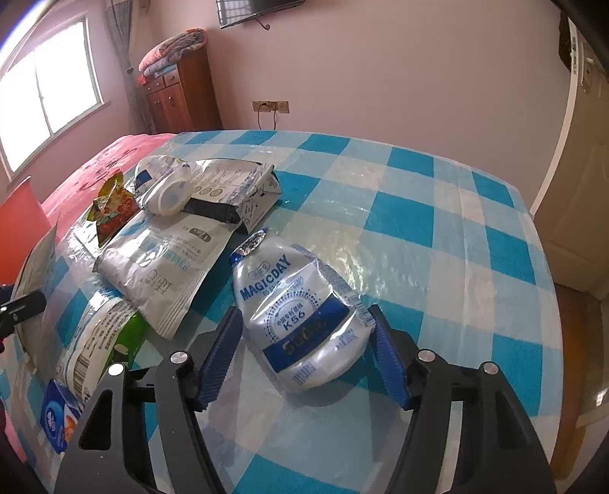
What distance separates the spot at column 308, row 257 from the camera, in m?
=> The distance between the lens and the spot at column 308, row 257 is 0.127 meters.
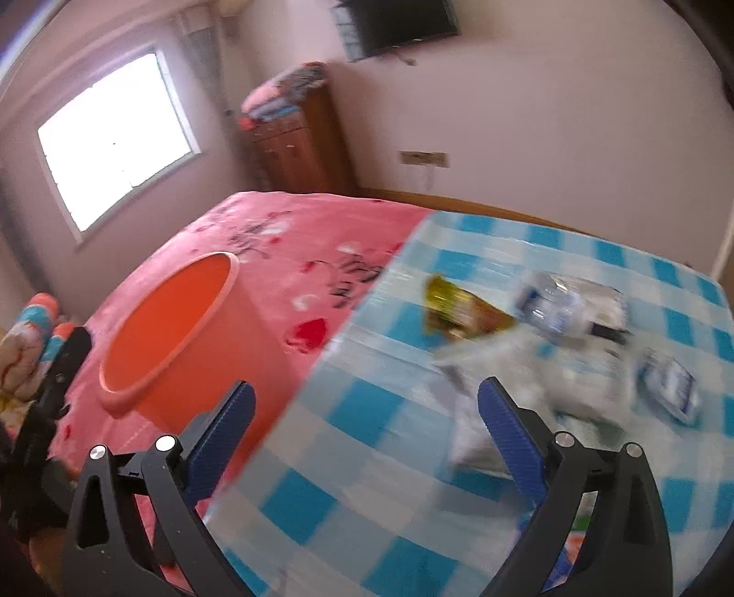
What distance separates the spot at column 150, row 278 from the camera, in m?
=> The distance between the lens and the spot at column 150, row 278 is 1.018 meters.
